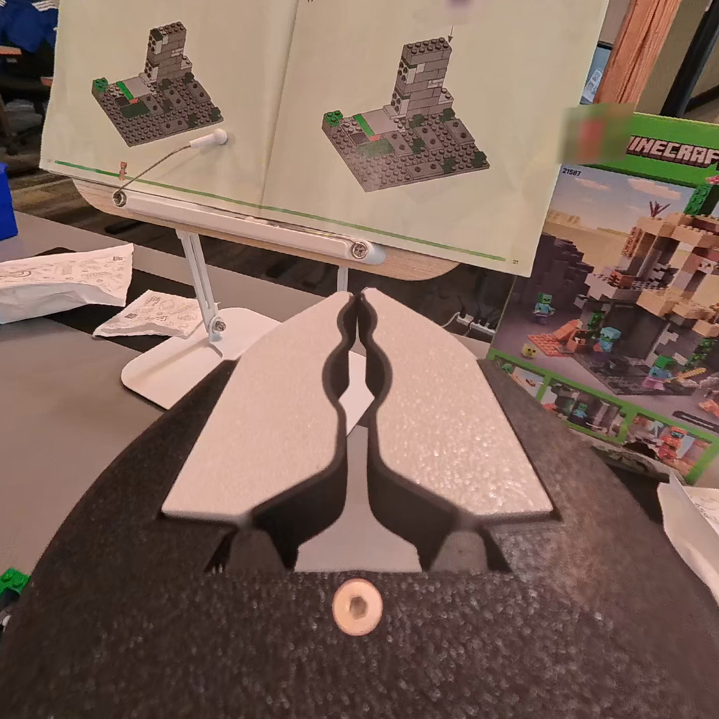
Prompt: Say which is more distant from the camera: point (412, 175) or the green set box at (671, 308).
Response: The green set box at (671, 308).

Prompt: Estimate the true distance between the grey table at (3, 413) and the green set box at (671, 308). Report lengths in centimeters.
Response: Approximately 53.9 centimetres.

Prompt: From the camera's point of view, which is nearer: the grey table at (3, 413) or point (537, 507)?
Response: Point (537, 507).

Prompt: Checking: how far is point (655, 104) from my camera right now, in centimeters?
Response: Approximately 375.6 centimetres.

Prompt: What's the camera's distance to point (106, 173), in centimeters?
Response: Approximately 30.7 centimetres.

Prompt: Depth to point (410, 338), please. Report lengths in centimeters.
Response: Approximately 10.2 centimetres.

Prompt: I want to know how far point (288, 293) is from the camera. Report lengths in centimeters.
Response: Approximately 54.8 centimetres.

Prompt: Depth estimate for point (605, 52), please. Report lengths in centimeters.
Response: Approximately 197.2 centimetres.

